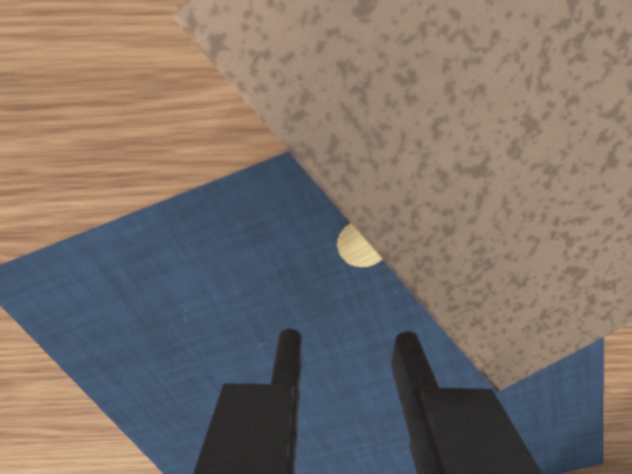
Q1. What's the distance to the box seen at (459, 151) from the camera position?
A1. around 4.7 cm

Q2. Where along the depth axis is the coin seen at (356, 248), counting from the camera?
A2. around 13.2 cm

Q3. How much extra depth does the point at (400, 456) have over the point at (274, 266)?
A3. around 5.6 cm

